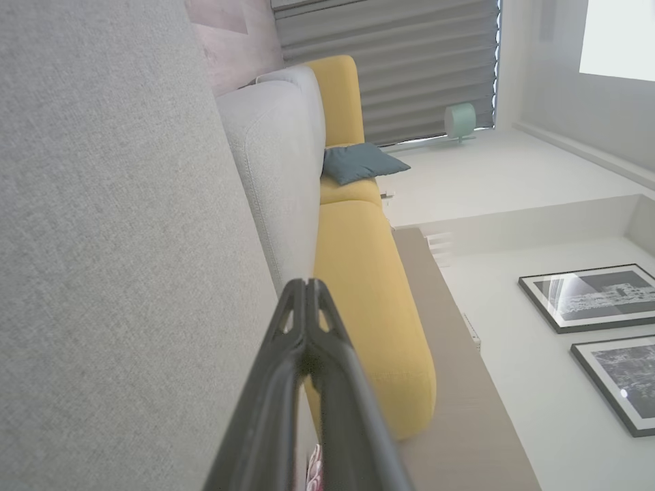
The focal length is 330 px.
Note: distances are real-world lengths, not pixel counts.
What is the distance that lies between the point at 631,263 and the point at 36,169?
8.190ft

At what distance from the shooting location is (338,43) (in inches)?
131.61

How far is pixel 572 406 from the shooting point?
1247mm

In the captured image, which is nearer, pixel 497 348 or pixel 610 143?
pixel 497 348

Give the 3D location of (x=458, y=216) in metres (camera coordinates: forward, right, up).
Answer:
(2.101, 0.798, 0.175)

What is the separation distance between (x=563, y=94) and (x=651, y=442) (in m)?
2.842

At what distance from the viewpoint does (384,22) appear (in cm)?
326.8

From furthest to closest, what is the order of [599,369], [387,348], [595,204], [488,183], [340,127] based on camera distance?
[340,127] → [488,183] → [595,204] → [599,369] → [387,348]

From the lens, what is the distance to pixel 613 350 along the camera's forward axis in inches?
55.19

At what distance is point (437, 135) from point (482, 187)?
1610 mm

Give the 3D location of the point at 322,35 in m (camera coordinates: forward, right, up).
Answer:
(3.302, -0.053, 2.048)

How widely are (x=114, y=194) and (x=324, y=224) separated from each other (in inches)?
54.08

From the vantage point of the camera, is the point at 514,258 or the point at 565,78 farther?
the point at 565,78

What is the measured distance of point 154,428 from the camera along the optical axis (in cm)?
18.9

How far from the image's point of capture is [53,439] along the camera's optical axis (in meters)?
0.130

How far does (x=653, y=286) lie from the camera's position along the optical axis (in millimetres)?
1680

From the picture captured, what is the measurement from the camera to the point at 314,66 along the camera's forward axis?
269.3 centimetres

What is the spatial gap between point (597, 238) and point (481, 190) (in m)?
0.740

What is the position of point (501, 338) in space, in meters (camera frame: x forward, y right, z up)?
(1.587, 0.813, -0.437)

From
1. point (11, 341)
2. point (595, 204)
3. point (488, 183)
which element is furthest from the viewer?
point (488, 183)

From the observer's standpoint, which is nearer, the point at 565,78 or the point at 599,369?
the point at 599,369

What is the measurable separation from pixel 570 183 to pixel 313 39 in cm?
258.6

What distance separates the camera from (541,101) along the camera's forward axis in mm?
3302
